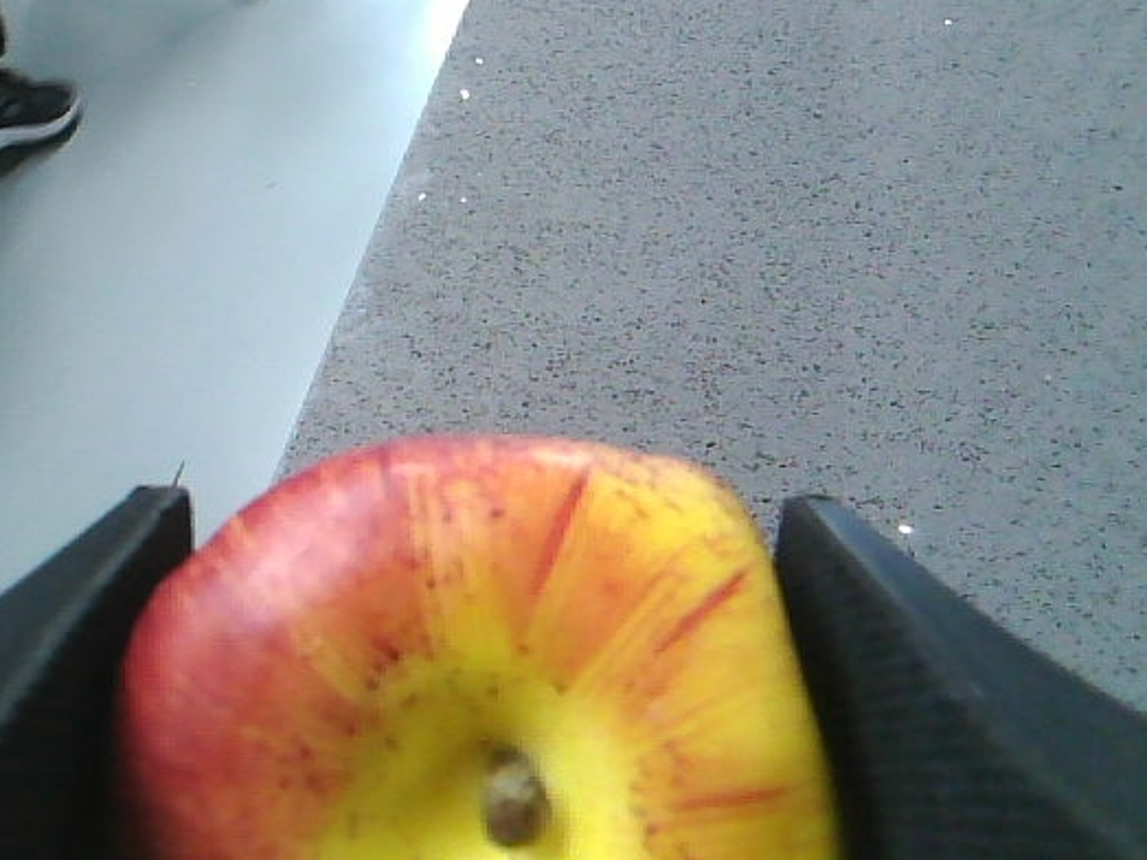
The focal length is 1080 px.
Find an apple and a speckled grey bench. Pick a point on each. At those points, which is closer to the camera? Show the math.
Apple: pixel (483, 685), depth ≈ 9.1 cm
Speckled grey bench: pixel (845, 139), depth ≈ 61.0 cm
Compare the depths: 9.1 < 61.0
Closer: apple
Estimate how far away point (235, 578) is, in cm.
9.6
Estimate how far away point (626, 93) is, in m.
0.638
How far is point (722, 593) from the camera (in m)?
0.096
